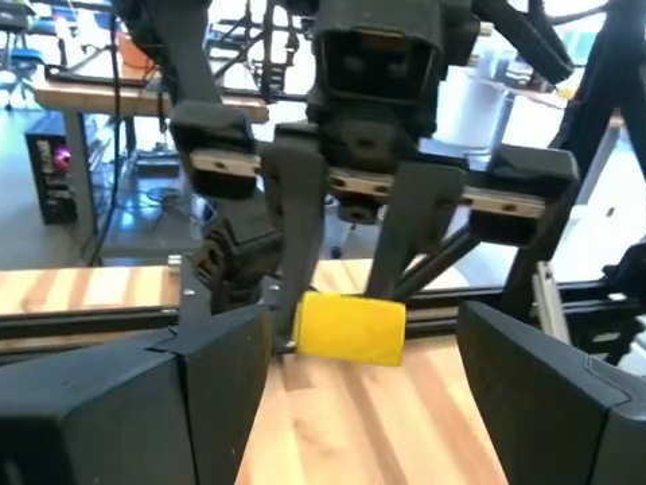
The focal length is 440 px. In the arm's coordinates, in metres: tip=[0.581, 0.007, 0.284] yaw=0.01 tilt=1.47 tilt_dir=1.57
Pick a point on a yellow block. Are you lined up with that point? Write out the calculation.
Yellow block: at (350, 328)
Spot straight below the gripper: (363, 325)
Error right in the image: about -0.003 m
Error up in the image: about 0.003 m
Image right, in the arm's axes = (cos(yaw), sin(yaw)) = (cos(0.01), sin(0.01)) = (1.000, 0.010)
Image up, in the arm's axes = (-sin(yaw), cos(yaw)) = (-0.010, 1.000)
Move = error right * image right + error up * image up = -0.003 * (1.000, 0.010) + 0.003 * (-0.010, 1.000) = (-0.003, 0.003) m
New position = tip + move = (0.581, 0.007) + (-0.003, 0.003) = (0.578, 0.010) m
Length of the move = sqrt((-0.003)^2 + 0.003^2) = 0.004 m
Lined up (within 0.02 m)? 0.004 < 0.02, so yes
